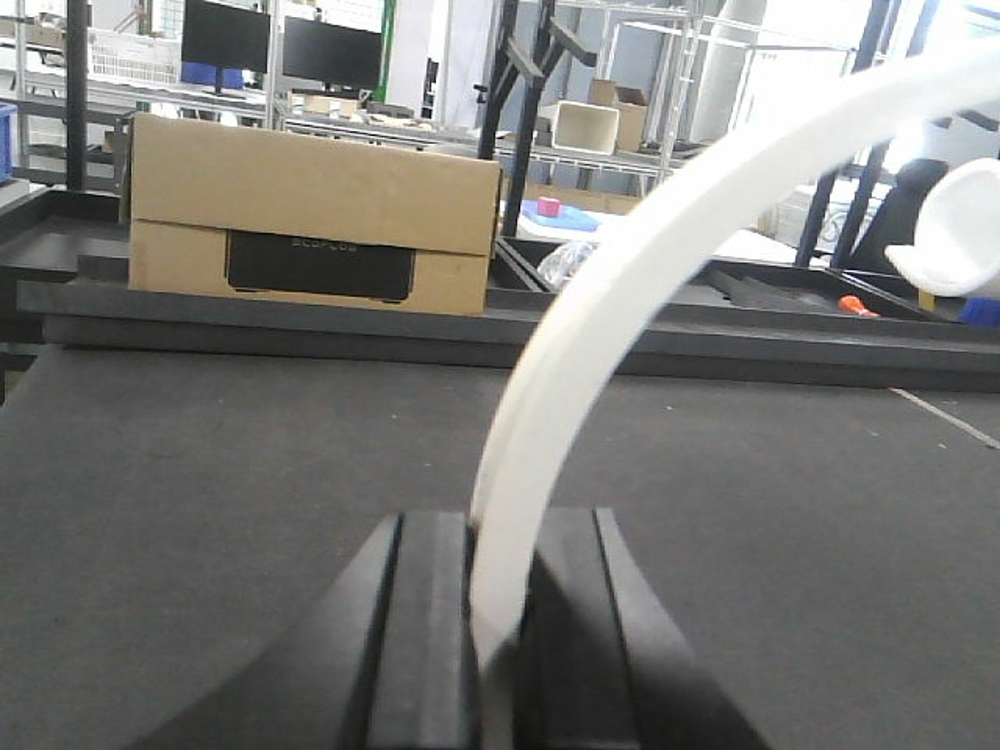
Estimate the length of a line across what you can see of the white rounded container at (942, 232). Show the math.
True size: about 30.8 cm
Edges: (942, 180), (942, 296)
Size in the image = 296 - 180 = 116 px
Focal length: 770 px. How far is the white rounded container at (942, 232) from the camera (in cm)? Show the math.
Distance = focal length * true size / size in the image = 770 * 30.8 / 116 = 204.4 cm
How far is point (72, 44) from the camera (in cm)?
173.5
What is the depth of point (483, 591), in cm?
9.2
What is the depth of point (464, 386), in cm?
103.1
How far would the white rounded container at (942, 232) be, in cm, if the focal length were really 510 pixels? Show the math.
Distance = focal length * true size / size in the image = 510 * 30.8 / 116 = 135.4 cm
